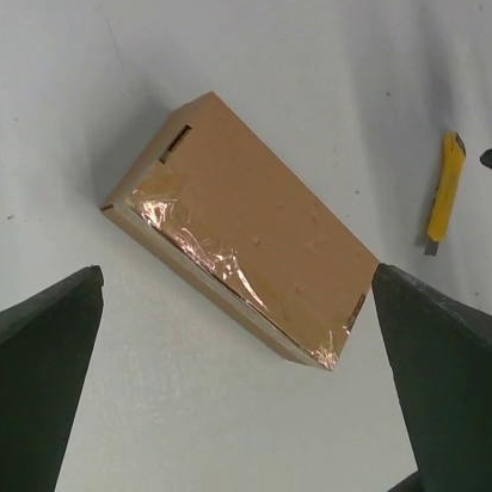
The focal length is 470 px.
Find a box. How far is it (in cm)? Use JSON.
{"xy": [244, 225], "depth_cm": 28.6}
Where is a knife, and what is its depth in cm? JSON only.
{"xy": [442, 196], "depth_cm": 47.2}
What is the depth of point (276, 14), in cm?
39.0
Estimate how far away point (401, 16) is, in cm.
48.5
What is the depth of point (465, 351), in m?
0.089
